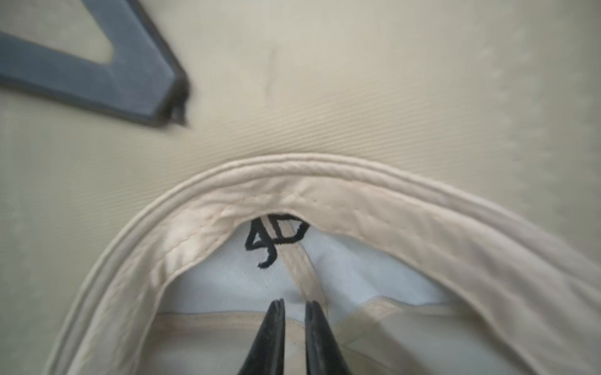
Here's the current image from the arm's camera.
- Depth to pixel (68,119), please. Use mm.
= 63
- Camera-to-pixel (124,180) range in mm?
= 66
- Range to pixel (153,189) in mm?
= 67
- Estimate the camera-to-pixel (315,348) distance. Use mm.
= 66
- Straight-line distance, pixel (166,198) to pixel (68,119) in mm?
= 35
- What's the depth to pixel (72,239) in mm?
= 70
